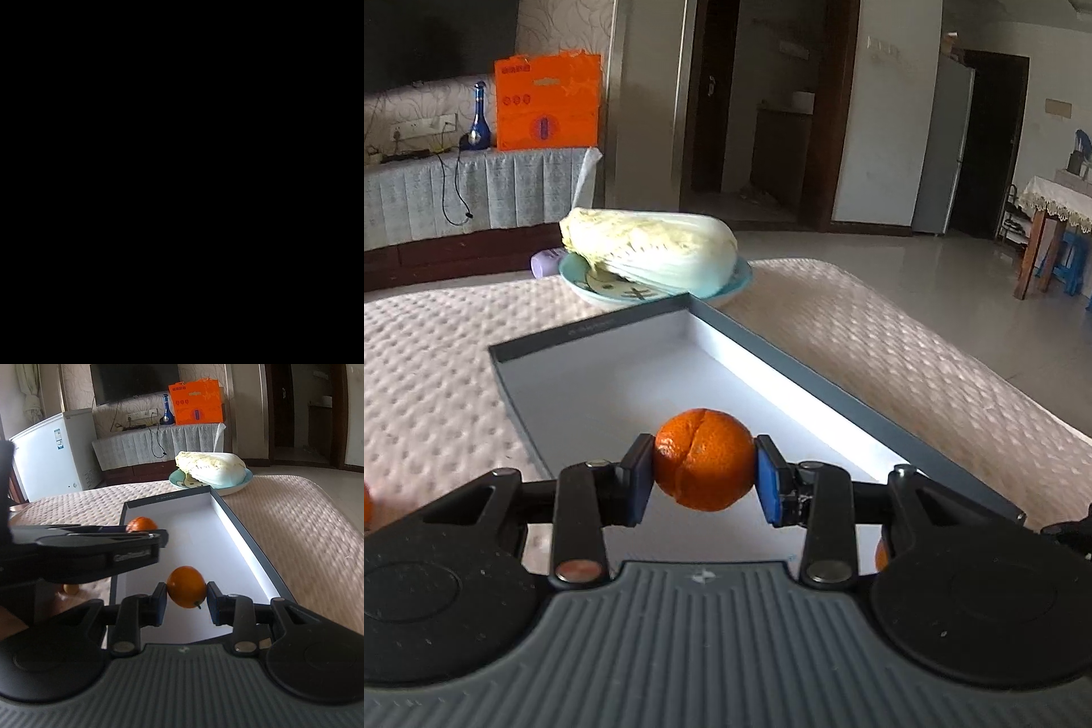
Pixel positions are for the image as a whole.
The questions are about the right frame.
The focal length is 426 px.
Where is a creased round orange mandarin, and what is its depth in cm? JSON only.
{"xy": [705, 468], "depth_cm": 13.2}
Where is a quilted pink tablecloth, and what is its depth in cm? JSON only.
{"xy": [394, 381], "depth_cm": 28.4}
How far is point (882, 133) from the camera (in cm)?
238.4
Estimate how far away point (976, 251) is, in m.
2.990
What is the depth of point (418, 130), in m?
1.469
